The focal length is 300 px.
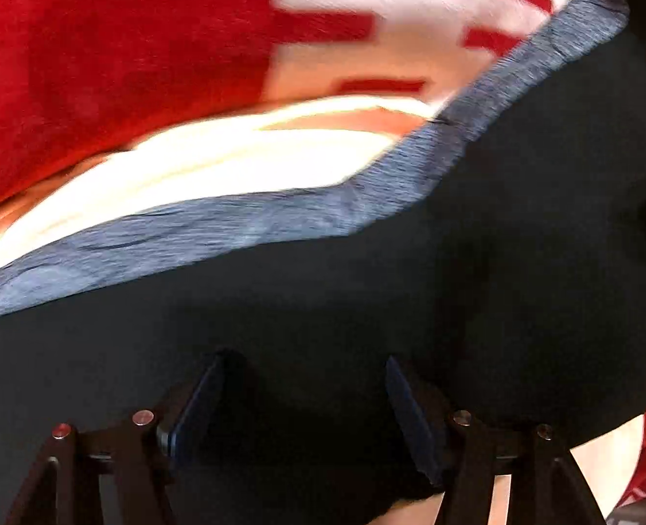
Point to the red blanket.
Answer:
(82, 69)

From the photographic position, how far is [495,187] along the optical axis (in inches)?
6.12

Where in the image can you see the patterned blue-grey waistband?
(214,234)

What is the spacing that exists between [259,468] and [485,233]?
0.552ft

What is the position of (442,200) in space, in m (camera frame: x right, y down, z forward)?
(0.070, -0.036, 0.163)

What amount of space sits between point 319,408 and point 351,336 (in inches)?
1.45

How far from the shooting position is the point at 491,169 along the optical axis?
0.520 ft

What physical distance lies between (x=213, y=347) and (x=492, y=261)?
0.492 ft

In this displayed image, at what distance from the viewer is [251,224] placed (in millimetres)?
154

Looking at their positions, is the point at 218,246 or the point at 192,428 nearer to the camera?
the point at 192,428

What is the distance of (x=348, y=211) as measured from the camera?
163 millimetres

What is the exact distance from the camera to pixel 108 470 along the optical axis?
5.5cm

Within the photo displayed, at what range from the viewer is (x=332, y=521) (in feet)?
0.347

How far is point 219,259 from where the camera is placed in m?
0.150

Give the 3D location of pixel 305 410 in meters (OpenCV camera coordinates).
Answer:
(-0.007, 0.067, 0.126)

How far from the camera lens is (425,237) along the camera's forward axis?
0.157 meters

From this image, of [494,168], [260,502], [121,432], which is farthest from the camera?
[494,168]

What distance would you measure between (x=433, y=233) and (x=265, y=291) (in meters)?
0.094

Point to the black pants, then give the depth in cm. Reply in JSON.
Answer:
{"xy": [302, 317], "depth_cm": 14.2}
